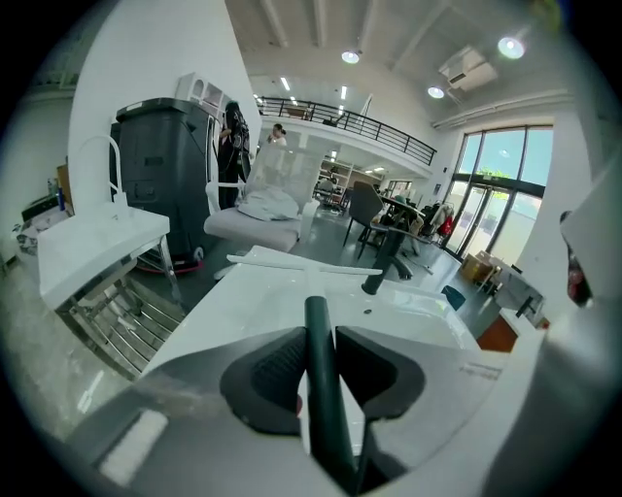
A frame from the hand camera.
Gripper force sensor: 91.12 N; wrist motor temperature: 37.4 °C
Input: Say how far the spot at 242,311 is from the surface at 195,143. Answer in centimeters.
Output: 98.5
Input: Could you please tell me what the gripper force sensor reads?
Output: 91.12 N
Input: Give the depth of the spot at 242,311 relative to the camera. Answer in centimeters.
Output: 24.9
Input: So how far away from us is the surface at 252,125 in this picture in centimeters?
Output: 261.7
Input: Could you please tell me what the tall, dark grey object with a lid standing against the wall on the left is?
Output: It appears to be a large lidded waste bin.
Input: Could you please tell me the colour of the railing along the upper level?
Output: Black
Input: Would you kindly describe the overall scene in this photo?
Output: This is a bright indoor workspace with a high ceiling, white walls and an upper level overlooking the room. A gripper in the foreground holds a dark rod over a glossy white surface, with furniture and a few people further back. Tall windows let in daylight on the right.
